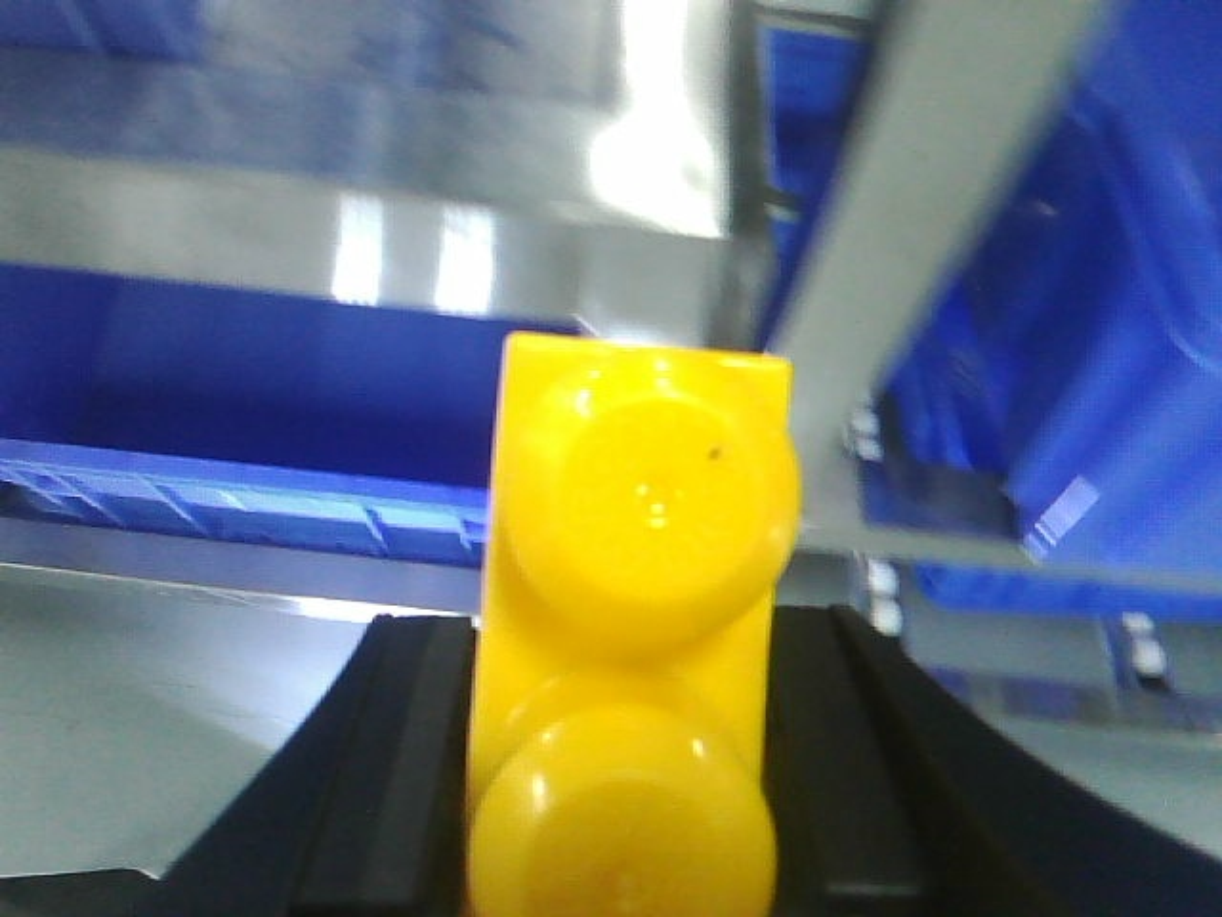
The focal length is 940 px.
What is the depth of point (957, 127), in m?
0.259
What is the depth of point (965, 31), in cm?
23.2
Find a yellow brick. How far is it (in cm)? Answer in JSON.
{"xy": [640, 575], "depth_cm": 8.6}
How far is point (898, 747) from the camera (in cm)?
8.7
